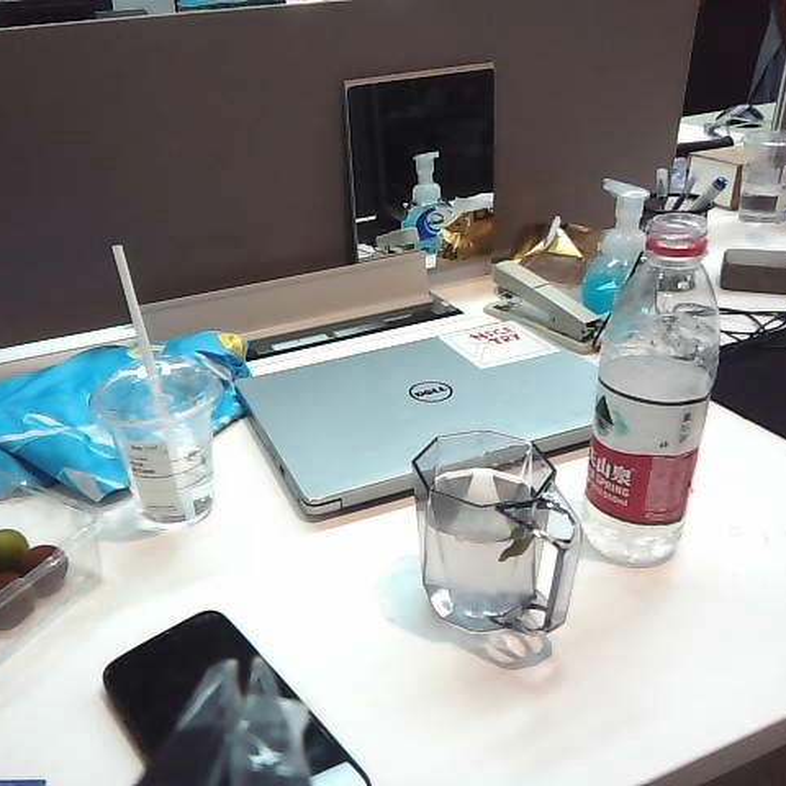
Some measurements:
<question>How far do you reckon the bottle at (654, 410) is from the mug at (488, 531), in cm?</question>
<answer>about 12.8cm</answer>
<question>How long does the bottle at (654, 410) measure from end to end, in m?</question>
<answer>about 0.225m</answer>
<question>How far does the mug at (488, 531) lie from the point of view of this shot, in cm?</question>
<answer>about 41.0cm</answer>
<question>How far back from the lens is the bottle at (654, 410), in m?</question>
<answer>about 0.442m</answer>
